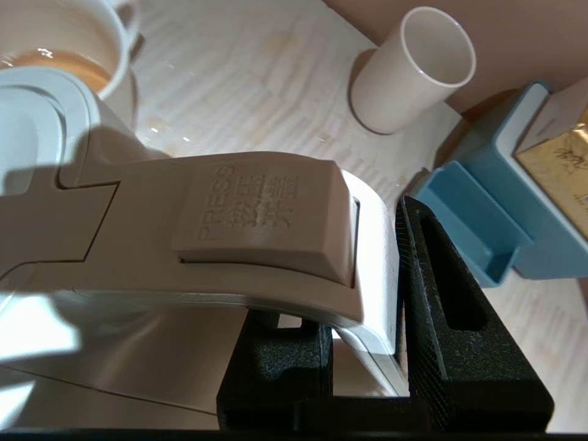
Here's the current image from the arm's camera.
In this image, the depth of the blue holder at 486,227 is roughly 373mm.
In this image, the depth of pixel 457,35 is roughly 321mm.
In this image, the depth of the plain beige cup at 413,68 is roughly 293mm.
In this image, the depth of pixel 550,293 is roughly 420mm.
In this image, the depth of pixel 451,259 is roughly 89mm.
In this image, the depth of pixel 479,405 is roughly 61mm.
